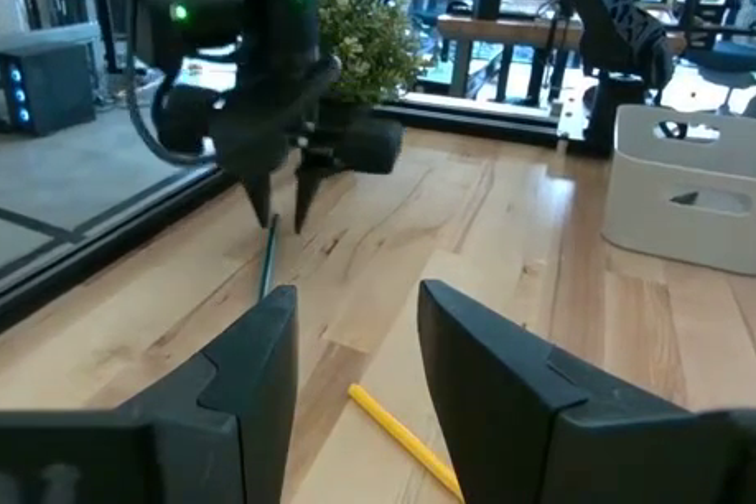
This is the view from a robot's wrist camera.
the yellow pencil forward separation from the jaw tips along the gripper's pointing direction = 12.4 cm
the yellow pencil left-right offset from the jaws = Right by 4.3 cm
